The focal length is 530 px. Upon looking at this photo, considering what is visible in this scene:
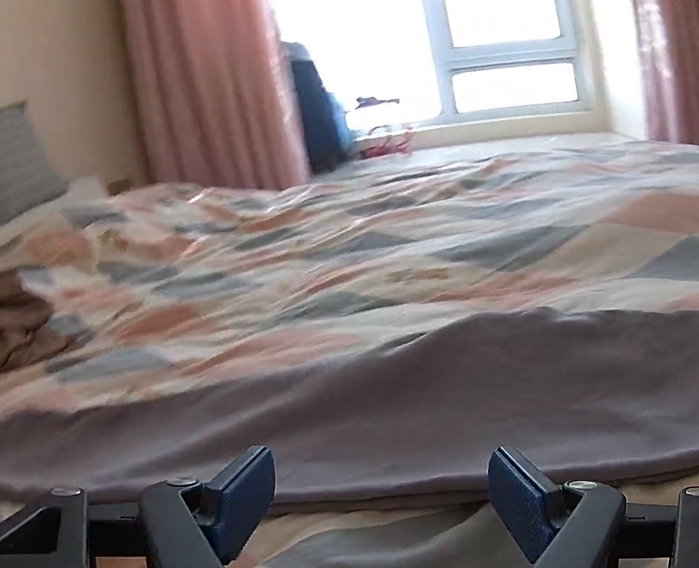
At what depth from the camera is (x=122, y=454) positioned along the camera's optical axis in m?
0.398

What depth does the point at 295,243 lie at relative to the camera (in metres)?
1.026

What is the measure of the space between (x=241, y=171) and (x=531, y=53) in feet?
5.550

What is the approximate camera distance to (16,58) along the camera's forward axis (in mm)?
1620

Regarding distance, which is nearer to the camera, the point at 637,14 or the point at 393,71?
the point at 637,14

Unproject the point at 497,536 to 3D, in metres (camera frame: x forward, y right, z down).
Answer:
(0.243, 0.075, 0.127)

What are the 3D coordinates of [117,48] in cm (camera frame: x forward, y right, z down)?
(221.4, -109.9, -113.7)

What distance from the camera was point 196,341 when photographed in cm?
64.8

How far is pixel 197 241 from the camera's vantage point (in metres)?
1.167

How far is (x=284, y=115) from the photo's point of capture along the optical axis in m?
2.125

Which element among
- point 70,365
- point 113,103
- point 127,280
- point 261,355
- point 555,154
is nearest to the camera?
point 261,355

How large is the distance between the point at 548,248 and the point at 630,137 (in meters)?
2.044

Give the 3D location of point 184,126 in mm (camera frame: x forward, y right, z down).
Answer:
(2286, -743, -724)

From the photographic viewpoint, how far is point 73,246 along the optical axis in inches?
41.84

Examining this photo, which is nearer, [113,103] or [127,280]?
[127,280]

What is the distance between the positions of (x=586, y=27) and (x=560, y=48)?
0.194 meters

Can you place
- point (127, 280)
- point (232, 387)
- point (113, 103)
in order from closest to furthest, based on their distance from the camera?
point (232, 387) < point (127, 280) < point (113, 103)

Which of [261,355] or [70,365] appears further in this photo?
[70,365]

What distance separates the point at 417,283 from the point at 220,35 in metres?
1.880

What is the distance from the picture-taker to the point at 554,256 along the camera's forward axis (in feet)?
2.136

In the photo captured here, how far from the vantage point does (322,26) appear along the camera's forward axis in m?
2.753

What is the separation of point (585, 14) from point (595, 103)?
19.84 inches

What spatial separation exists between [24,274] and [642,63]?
2.220 metres
